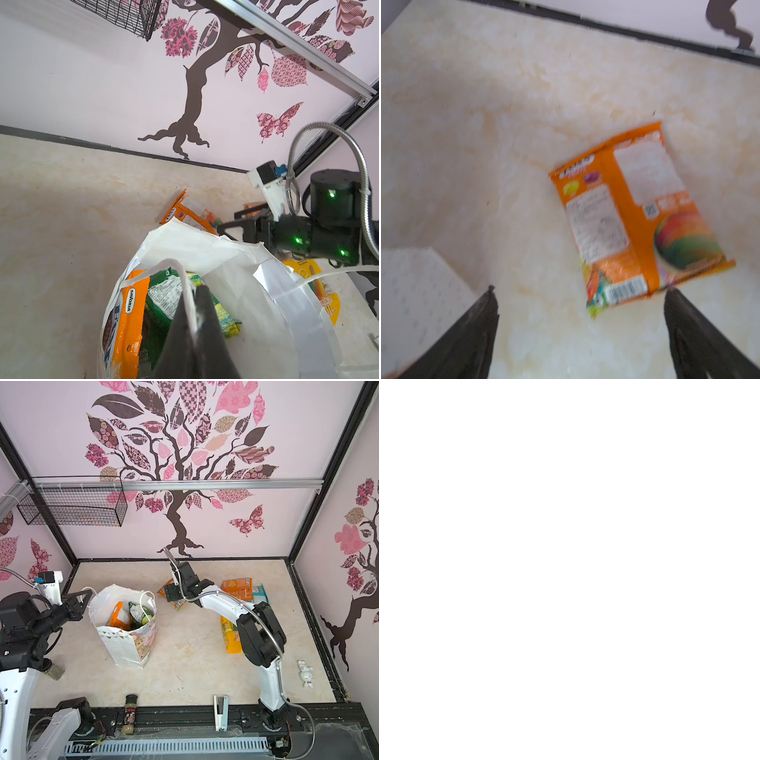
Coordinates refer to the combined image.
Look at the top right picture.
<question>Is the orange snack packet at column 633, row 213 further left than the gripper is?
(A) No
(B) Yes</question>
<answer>(A) No</answer>
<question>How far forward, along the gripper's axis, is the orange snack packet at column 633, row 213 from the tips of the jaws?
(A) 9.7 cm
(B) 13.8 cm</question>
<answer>(A) 9.7 cm</answer>
